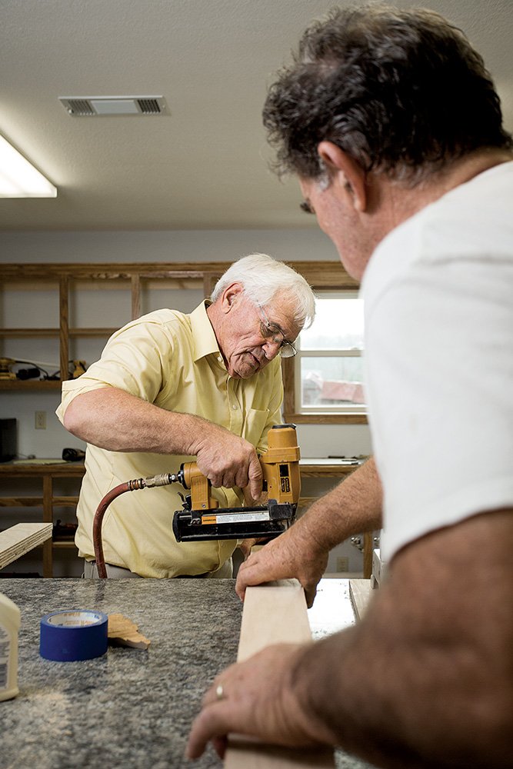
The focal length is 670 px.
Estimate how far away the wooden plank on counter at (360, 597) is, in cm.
205.9
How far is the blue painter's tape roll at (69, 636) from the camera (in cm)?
121.8
